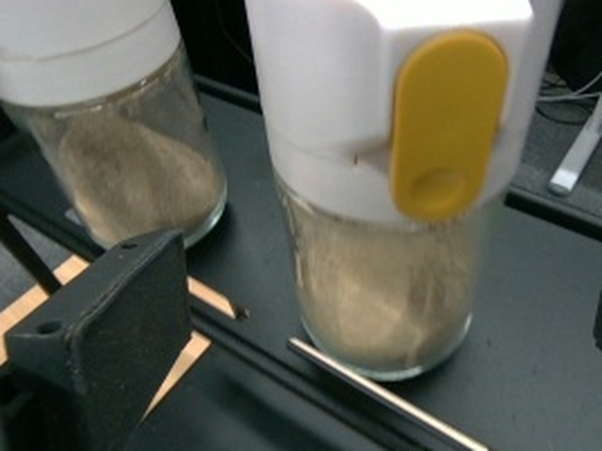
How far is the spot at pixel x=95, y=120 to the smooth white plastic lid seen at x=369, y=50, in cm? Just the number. 10.6
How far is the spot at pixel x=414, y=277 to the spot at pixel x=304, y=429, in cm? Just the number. 35.0
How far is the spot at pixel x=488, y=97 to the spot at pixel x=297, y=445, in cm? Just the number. 39.7
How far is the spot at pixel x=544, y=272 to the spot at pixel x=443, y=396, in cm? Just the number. 6.3
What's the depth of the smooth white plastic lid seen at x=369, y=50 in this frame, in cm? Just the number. 7.5
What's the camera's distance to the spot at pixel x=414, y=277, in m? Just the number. 0.115
